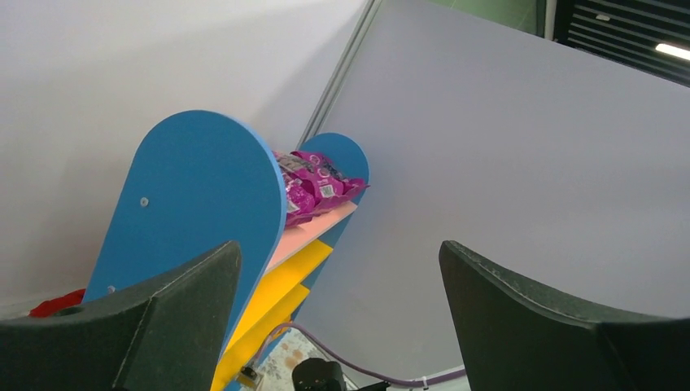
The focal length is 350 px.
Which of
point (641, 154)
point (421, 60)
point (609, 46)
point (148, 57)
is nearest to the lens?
point (148, 57)

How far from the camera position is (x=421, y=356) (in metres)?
0.88

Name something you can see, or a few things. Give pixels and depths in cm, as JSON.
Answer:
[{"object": "shelf", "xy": [195, 196], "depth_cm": 38.4}]

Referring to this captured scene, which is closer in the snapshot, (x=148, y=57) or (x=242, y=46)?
(x=148, y=57)

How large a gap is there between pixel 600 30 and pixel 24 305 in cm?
363.5

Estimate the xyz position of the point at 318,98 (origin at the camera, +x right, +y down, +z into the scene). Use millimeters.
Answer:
(-81, -287, 1000)

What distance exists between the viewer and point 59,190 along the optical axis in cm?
60.6

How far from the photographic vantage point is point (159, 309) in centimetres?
8.2

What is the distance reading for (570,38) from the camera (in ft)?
9.74

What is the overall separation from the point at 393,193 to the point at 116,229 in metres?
0.64

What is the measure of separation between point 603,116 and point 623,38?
2747 mm

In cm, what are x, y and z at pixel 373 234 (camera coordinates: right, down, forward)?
(7.3, 9.3, 93.8)

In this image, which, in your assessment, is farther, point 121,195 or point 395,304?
point 395,304

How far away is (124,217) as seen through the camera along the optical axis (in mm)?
415

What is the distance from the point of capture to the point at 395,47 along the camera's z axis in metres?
0.91

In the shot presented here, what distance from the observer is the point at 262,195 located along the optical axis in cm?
36.5

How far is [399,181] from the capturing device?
35.68 inches

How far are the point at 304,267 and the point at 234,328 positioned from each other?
0.33 m
